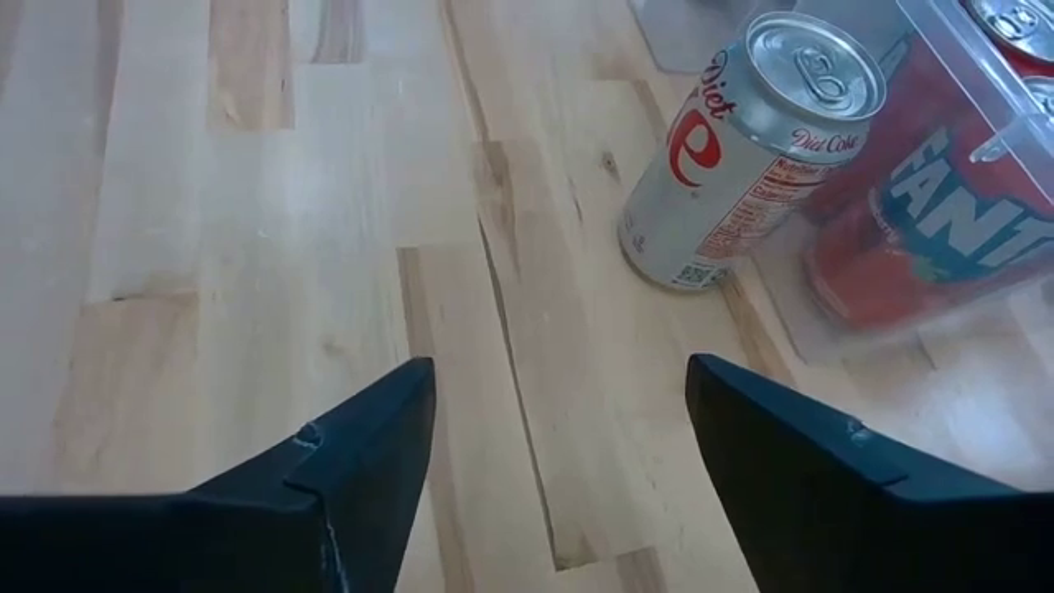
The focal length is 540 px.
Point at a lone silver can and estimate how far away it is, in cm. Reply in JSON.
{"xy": [750, 149], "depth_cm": 19.5}
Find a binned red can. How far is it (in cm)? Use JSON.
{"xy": [956, 206], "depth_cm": 21.3}
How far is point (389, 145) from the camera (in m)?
0.294
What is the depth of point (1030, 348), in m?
0.313
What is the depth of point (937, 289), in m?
0.235
